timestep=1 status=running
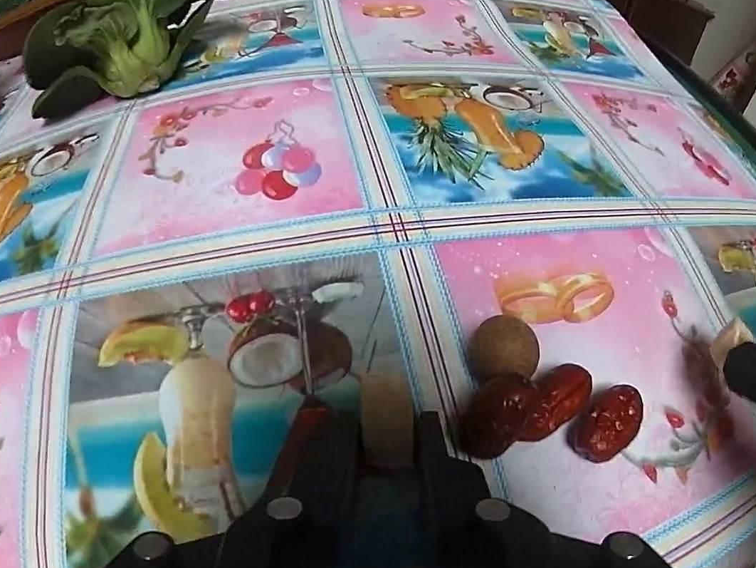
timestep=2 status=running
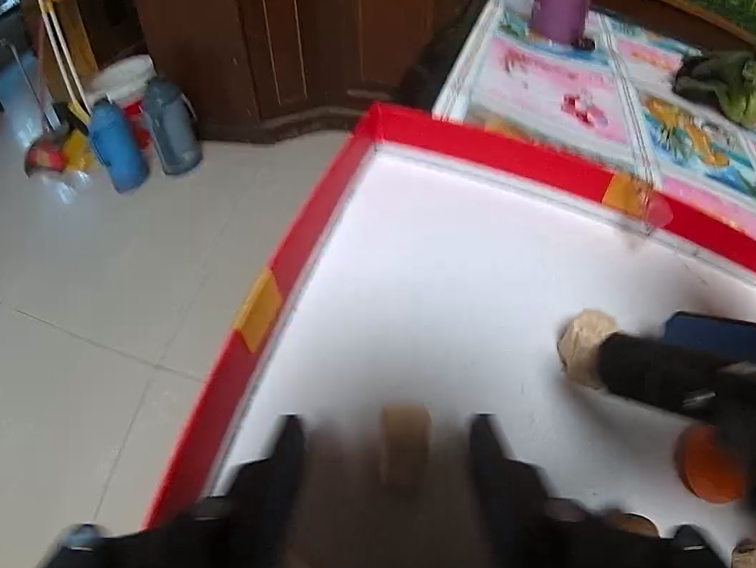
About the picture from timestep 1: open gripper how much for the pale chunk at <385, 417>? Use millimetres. 14 mm
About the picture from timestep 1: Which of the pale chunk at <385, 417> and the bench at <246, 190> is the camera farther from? the bench
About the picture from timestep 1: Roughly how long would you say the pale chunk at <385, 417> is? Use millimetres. 27 mm
